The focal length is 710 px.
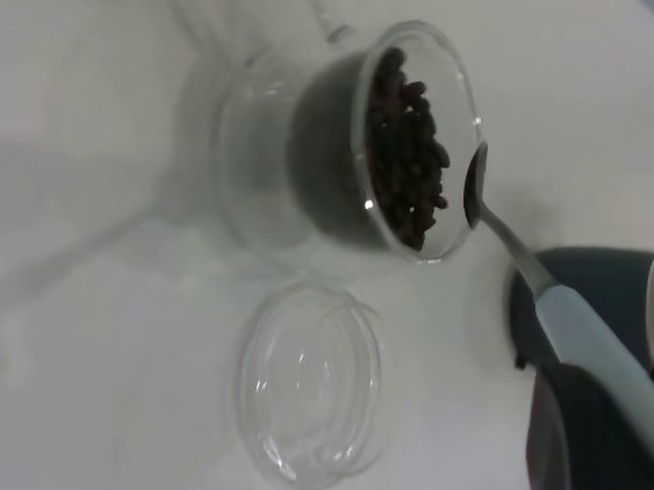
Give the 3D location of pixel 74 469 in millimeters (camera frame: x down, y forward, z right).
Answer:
(74, 237, -83)

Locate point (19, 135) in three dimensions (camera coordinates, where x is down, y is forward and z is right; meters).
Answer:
(-0.035, 0.230, -0.098)

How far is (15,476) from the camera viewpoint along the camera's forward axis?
8.75 inches

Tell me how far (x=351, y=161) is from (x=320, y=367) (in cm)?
12.8

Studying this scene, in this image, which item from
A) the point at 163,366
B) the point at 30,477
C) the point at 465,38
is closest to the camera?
the point at 30,477

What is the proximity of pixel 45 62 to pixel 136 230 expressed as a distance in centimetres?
6.4

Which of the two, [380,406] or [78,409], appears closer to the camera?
[78,409]

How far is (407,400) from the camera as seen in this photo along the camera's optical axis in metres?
0.39

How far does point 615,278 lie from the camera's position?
44.5 cm

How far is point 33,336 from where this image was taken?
229 mm

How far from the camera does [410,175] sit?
0.878 feet

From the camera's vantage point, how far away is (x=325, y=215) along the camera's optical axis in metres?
0.26

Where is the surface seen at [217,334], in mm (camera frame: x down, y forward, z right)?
(37, 288, -44)

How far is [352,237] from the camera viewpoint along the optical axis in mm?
262

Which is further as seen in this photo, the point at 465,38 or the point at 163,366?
the point at 465,38

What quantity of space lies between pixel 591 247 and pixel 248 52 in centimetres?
29.2

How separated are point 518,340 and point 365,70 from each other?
0.29 metres

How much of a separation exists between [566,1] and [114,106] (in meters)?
0.48

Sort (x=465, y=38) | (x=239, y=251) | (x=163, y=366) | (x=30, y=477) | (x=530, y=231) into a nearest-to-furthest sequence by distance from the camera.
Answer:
(x=30, y=477) < (x=163, y=366) < (x=239, y=251) < (x=465, y=38) < (x=530, y=231)

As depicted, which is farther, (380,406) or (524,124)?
(524,124)

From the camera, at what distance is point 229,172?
0.30m

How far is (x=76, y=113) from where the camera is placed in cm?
24.6

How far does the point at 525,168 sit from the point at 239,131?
0.948 ft
